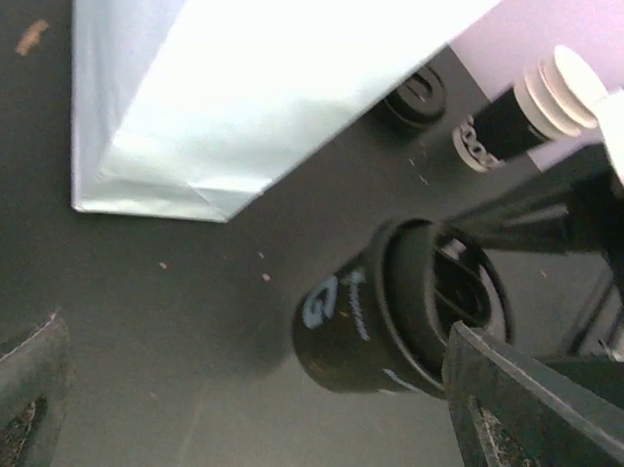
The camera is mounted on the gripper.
How far should you strafe to line up with the bag located at (238,36)? (in cm)
left 1 centimetre
In the gripper frame, where vertically is the bag located at (238,36) compared with the gripper's line of pointing?
[A] up 5 centimetres [B] down 5 centimetres
[A]
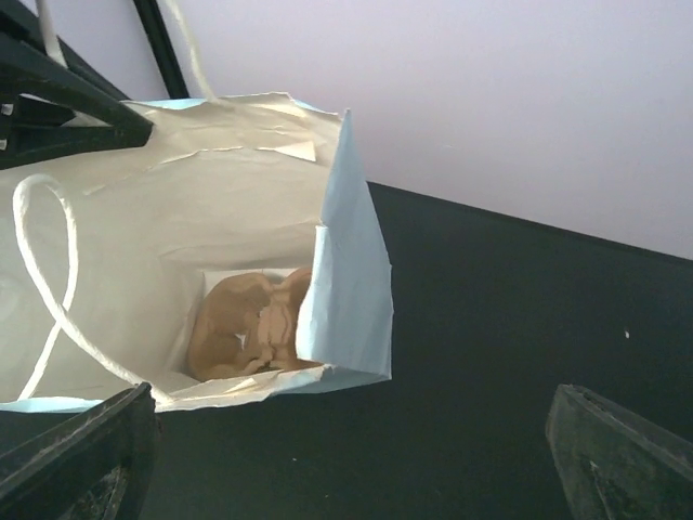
How far should you strafe to line up with the bag handle located at (49,181)?
[A] left 16 centimetres [B] right 16 centimetres
[A]
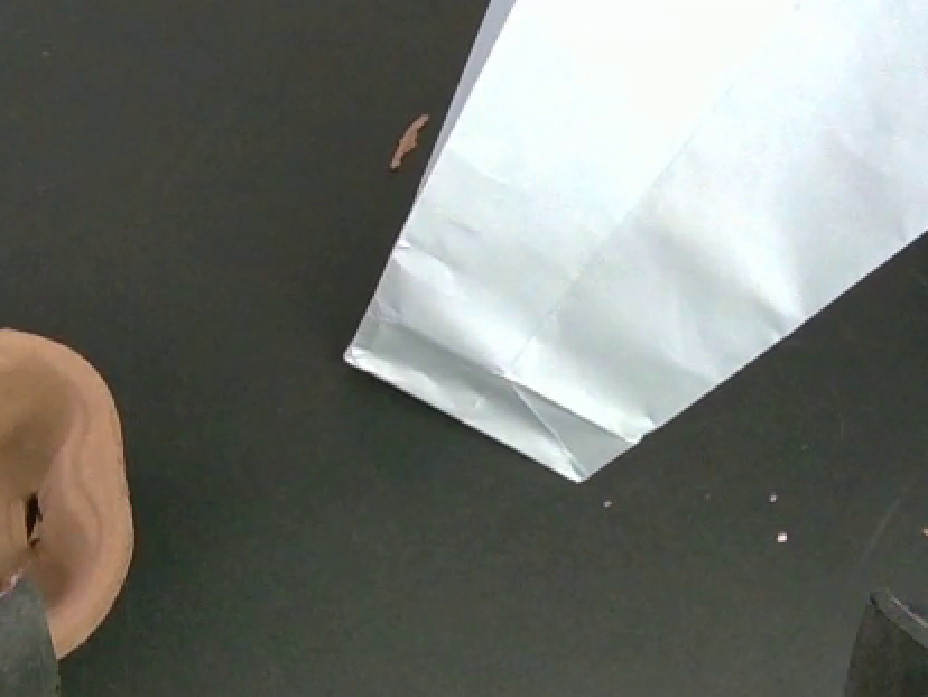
How far should you strafe to line up with the white bag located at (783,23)?
[A] right 7 centimetres [B] left 7 centimetres
[A]
